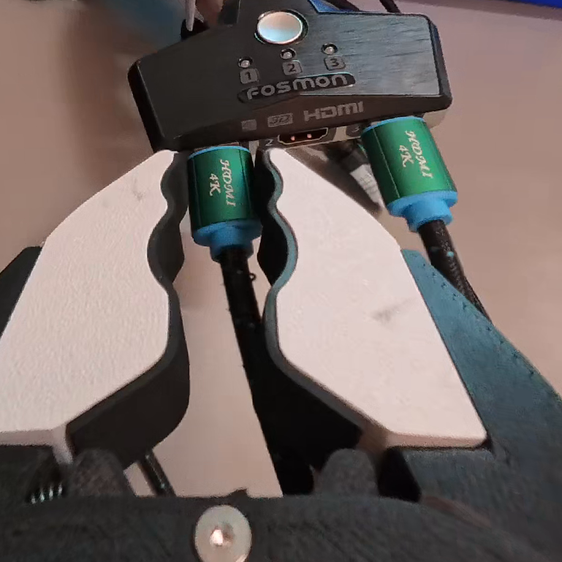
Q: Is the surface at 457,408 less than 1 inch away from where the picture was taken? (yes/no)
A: no
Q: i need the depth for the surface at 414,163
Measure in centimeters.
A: Its depth is about 13.8 centimeters.
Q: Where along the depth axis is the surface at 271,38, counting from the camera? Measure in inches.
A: I'd say 5.7 inches.
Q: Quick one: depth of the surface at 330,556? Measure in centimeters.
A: Approximately 5.5 centimeters.
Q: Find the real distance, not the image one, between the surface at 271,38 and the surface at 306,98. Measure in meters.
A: I'd say 0.026 meters.
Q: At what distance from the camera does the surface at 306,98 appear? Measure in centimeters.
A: Estimated at 13.7 centimeters.
